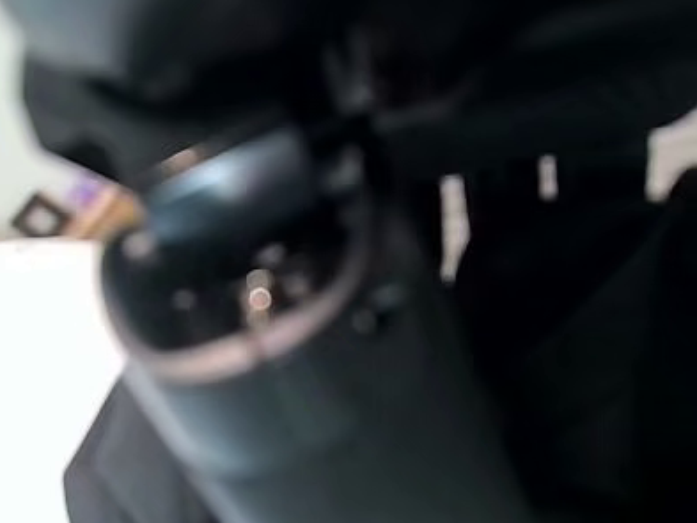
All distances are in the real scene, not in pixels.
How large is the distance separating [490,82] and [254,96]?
0.089 ft

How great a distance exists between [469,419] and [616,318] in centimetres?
4.1

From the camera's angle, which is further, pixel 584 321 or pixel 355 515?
pixel 584 321

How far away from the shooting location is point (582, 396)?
0.088 m

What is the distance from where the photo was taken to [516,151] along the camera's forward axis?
0.238 ft

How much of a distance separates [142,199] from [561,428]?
7.2cm

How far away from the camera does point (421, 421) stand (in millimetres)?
60

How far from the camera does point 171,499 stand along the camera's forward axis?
0.323 feet

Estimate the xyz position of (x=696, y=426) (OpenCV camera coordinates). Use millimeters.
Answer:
(56, 26, 84)

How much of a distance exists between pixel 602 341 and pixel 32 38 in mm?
89

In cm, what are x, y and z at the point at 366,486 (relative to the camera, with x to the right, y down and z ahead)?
(0.2, 2.6, 6.0)

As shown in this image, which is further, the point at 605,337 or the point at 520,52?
the point at 605,337

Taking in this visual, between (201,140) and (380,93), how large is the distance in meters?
0.021

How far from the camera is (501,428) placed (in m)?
0.078

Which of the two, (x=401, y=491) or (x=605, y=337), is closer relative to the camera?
(x=401, y=491)

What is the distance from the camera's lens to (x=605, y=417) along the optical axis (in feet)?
0.285

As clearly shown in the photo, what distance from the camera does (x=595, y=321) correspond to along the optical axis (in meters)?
0.089

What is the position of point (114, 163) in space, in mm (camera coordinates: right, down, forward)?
(-26, -11, 60)

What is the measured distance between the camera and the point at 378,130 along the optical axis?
0.062 m

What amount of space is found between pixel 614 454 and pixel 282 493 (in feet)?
0.184

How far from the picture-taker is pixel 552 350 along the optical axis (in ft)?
0.293
